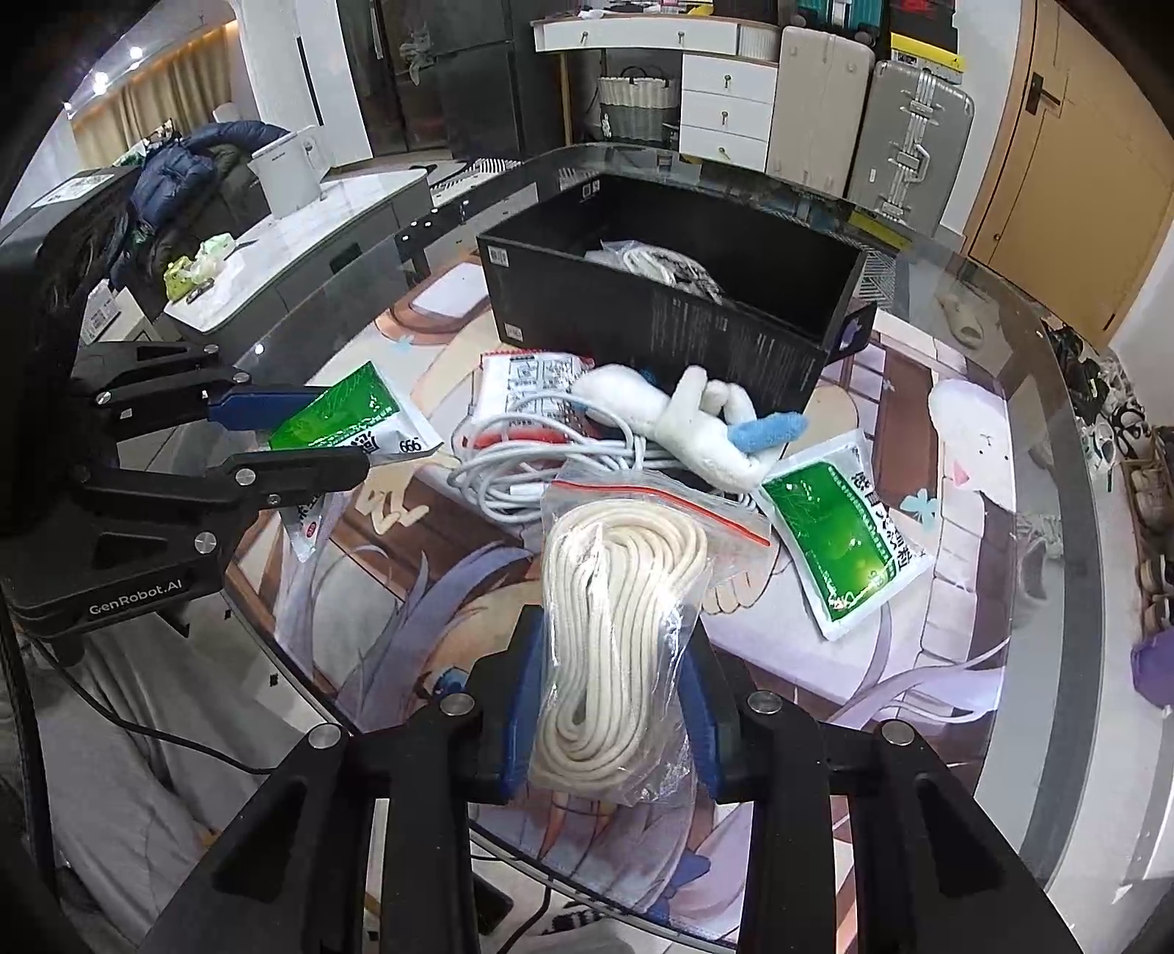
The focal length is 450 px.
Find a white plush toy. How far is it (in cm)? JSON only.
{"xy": [682, 425], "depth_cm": 16.7}
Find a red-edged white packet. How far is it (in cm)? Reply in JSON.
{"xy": [525, 374], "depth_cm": 20.3}
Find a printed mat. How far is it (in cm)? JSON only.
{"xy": [946, 456], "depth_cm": 20.7}
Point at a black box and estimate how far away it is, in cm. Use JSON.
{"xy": [660, 309], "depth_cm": 17.0}
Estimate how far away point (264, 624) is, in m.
0.166
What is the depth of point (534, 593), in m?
0.176
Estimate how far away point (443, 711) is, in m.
0.074
